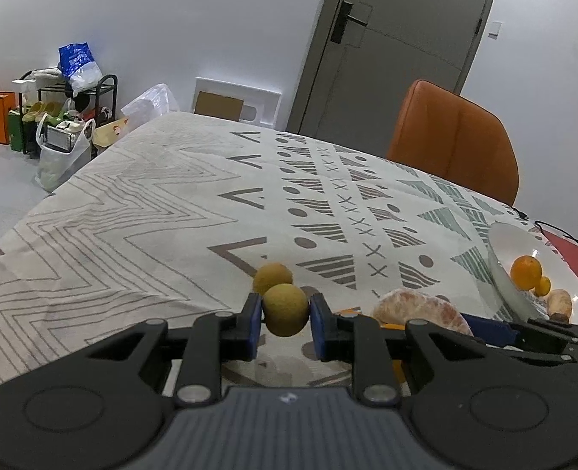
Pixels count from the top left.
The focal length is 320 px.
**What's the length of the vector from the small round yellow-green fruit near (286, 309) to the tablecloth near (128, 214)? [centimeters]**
16.4 centimeters.

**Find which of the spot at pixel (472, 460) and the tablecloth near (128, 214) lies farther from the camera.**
The tablecloth near (128, 214).

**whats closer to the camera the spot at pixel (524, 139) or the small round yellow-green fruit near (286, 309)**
The small round yellow-green fruit near (286, 309).

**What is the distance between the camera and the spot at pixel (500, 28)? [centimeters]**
111.4 centimeters.

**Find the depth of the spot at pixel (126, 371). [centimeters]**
6.3 centimeters.

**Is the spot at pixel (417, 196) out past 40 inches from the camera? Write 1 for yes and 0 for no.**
0

